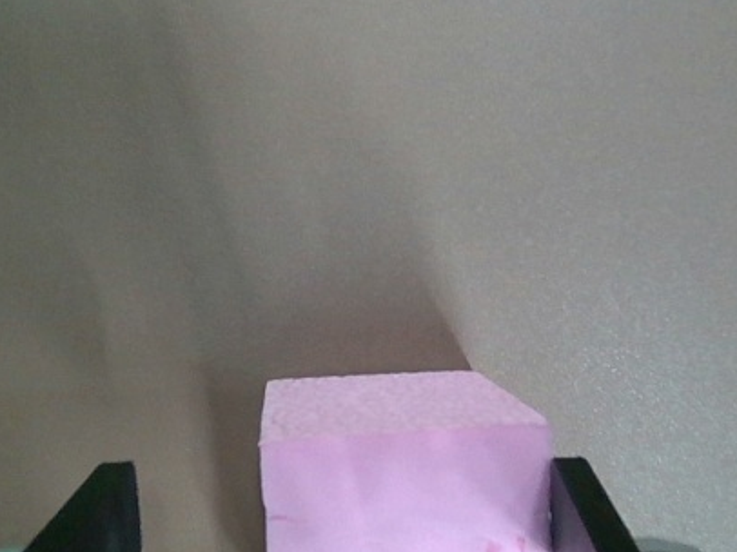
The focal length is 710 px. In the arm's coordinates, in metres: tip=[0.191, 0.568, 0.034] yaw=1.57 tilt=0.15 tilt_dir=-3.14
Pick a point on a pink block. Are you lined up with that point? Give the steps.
Pink block: at (407, 482)
Where the gripper would land: (346, 469)
Offset right in the image ≈ 0.014 m
Offset up in the image ≈ 0.005 m
Image right, in the arm's axes = (cos(yaw), sin(yaw)) = (cos(1.57), sin(1.57)) = (0.001, 1.000)
Image up, in the arm's axes = (-sin(yaw), cos(yaw)) = (-1.000, 0.001)
Move = offset right * image right + offset up * image up = 0.014 * (0.001, 1.000) + 0.005 * (-1.000, 0.001) = (-0.005, 0.014) m
Goal = tip + move = (0.191, 0.568) + (-0.005, 0.014) = (0.186, 0.582) m
Length of the move = sqrt((-0.005)^2 + 0.014^2) = 0.015 m
Lined up (within 0.02 m)? 0.015 < 0.02, so yes
